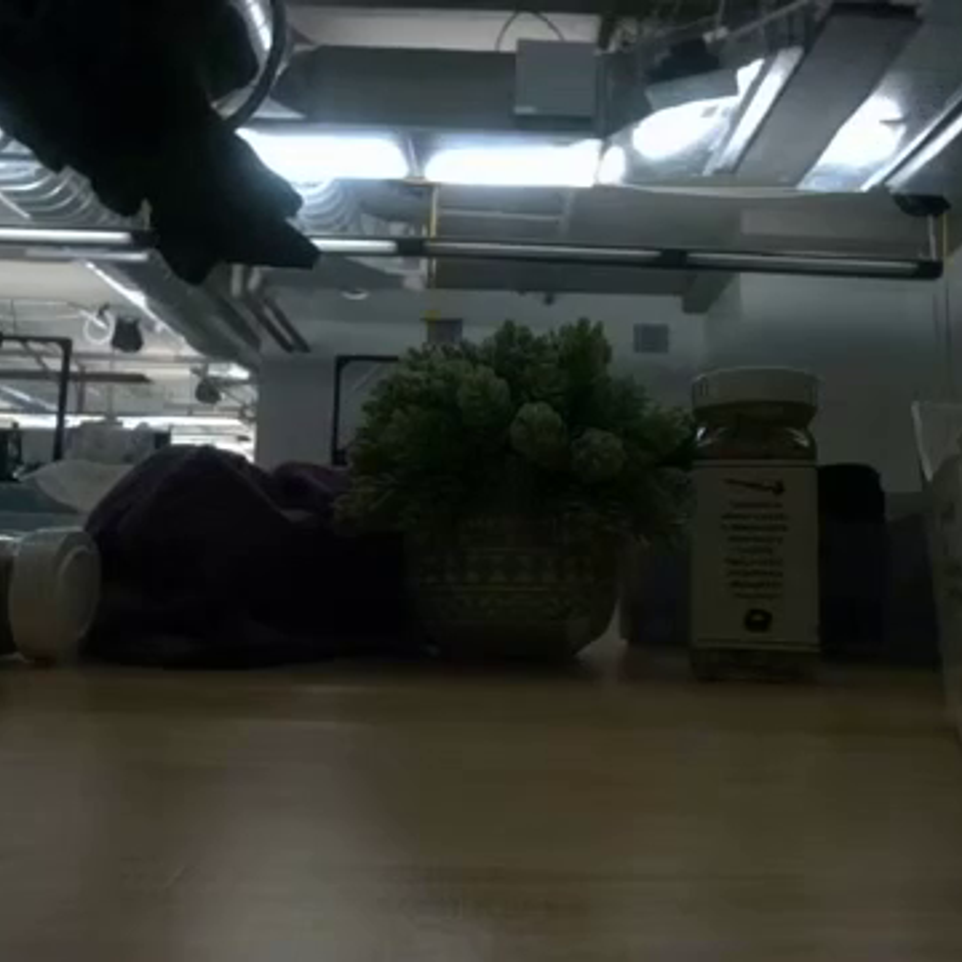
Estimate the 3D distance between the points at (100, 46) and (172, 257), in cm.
13.4
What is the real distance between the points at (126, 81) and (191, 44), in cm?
6.9
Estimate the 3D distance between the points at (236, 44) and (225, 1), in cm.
2.3
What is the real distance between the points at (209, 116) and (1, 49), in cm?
11.0
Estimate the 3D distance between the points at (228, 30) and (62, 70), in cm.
12.1
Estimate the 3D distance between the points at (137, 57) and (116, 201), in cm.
8.1
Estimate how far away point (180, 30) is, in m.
0.41
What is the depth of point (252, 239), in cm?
43.4
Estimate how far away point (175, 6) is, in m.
0.41
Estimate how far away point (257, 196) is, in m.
0.38
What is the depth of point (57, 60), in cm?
32.2
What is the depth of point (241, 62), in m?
0.45
